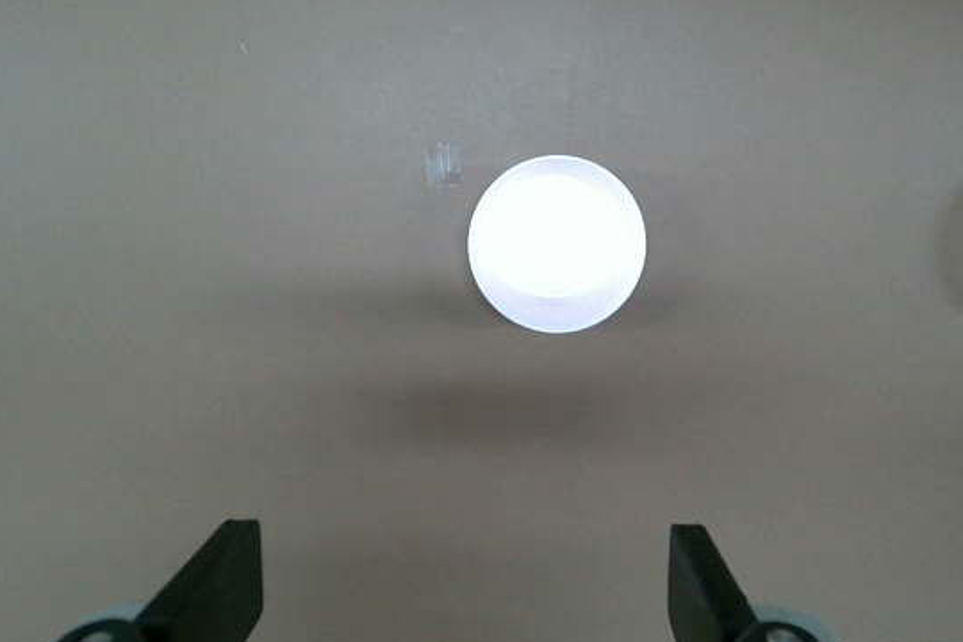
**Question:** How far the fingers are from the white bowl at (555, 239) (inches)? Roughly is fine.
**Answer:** 14

